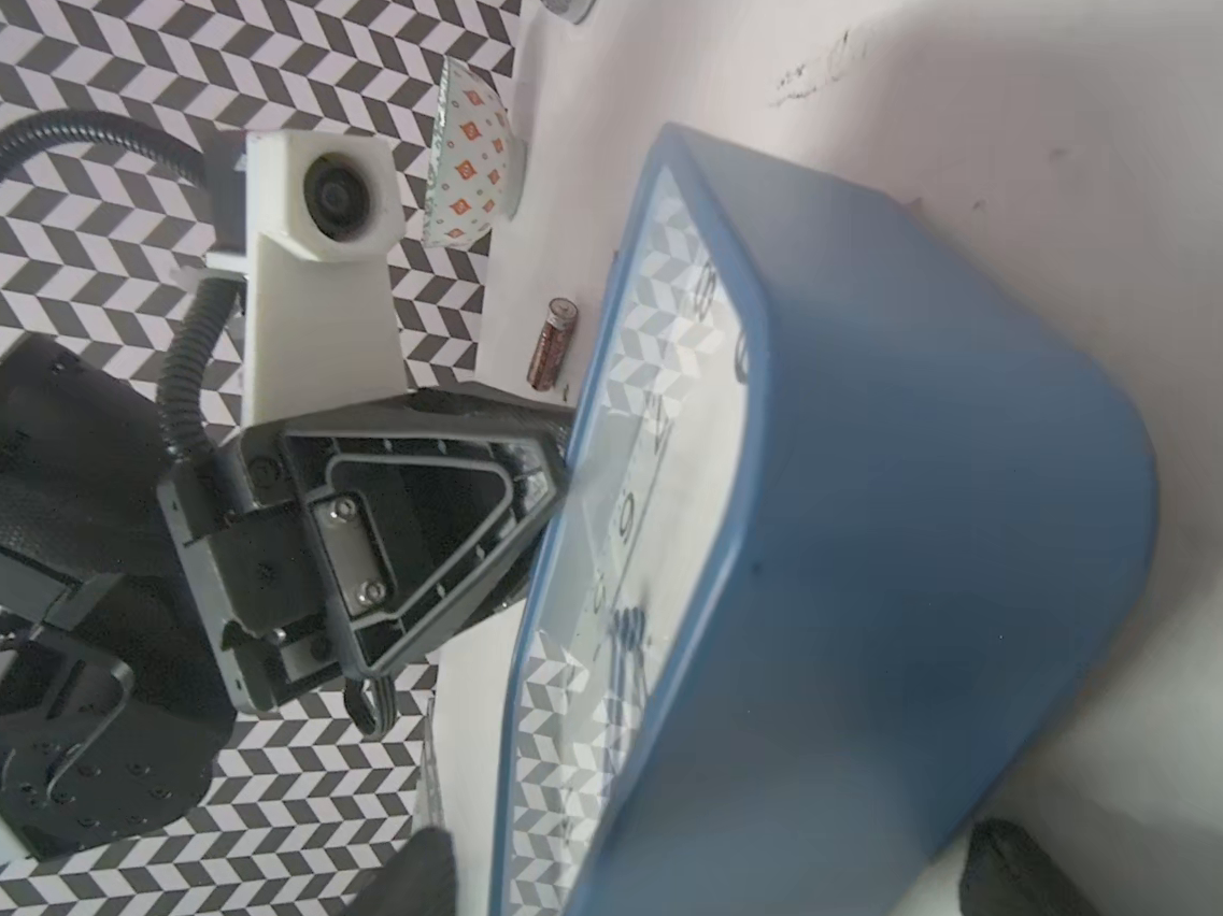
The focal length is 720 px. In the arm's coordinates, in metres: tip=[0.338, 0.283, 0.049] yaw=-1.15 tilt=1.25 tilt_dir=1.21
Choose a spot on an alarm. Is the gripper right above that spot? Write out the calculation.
Alarm: at (824, 550)
Going straight down, the gripper lands at: (652, 841)
Gap right in the picture ≈ 0.042 m
Gap up in the picture ≈ 0.030 m
Picture right, in the arm's axes = (cos(yaw), sin(yaw)) = (cos(-1.15), sin(-1.15)) = (0.408, -0.913)
Picture up, in the arm's axes = (-sin(yaw), cos(yaw)) = (0.913, 0.408)
Move = gap right * picture right + gap up * picture up = 0.042 * (0.408, -0.913) + 0.030 * (0.913, 0.408) = (0.045, -0.026) m
Goal = tip + move = (0.338, 0.283) + (0.045, -0.026) = (0.383, 0.257) m
Distance to move = sqrt(0.045^2 + (-0.026)^2) = 0.052 m
Lined up (within 0.02 m)? 0.052 >= 0.02, so no
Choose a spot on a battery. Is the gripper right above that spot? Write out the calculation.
Battery: at (553, 341)
Going straight down, the gripper lands at: (652, 841)
Gap right in the picture ≈ -0.170 m
Gap up in the picture ≈ 0.134 m
Picture right, in the arm's axes = (cos(yaw), sin(yaw)) = (cos(-1.15), sin(-1.15)) = (0.408, -0.913)
Picture up, in the arm's axes = (-sin(yaw), cos(yaw)) = (0.913, 0.408)
Move = gap right * picture right + gap up * picture up = -0.170 * (0.408, -0.913) + 0.134 * (0.913, 0.408) = (0.053, 0.210) m
Goal = tip + move = (0.338, 0.283) + (0.053, 0.210) = (0.391, 0.493) m
Distance to move = sqrt(0.053^2 + 0.210^2) = 0.217 m
Lined up (within 0.02 m)? 0.217 >= 0.02, so no
